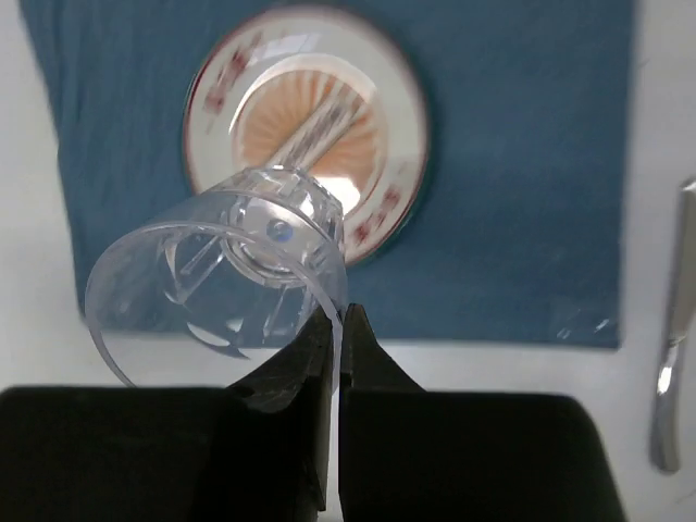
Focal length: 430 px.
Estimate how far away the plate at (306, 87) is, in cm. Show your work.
Actual size ≈ 18.8 cm
Edges: (201, 69), (423, 173)
Apparent size = √((423 - 201)² + (173 - 69)²) = 245 px
Distance = focal length × actual size / apparent size = 430 × 18.8 / 245 = 33.0 cm
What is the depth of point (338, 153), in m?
0.326
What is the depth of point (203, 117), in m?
0.338
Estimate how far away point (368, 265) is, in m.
0.338
